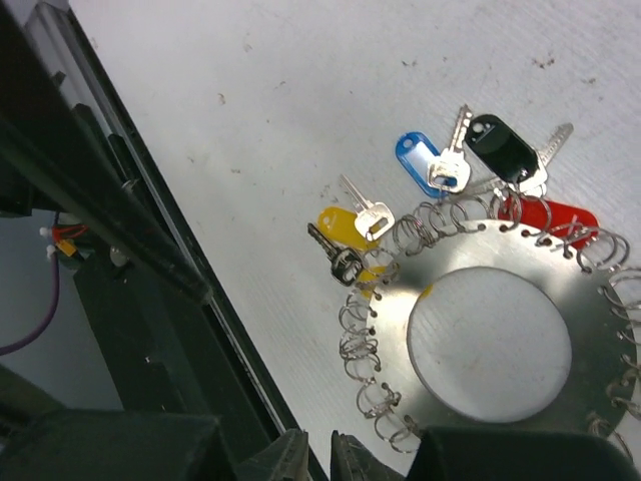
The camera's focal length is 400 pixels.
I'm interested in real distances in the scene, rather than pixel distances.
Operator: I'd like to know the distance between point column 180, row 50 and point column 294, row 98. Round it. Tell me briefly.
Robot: Around 13 cm, point to point.
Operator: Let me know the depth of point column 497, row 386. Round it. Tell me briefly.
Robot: That's 22 cm.
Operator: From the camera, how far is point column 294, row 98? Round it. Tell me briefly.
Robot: It's roughly 28 cm from the lens.
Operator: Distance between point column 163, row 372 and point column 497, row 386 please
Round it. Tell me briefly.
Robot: Somewhere around 25 cm.
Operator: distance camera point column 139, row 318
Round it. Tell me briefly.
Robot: About 34 cm.
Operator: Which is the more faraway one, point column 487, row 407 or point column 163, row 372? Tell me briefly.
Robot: Point column 163, row 372 is further away.
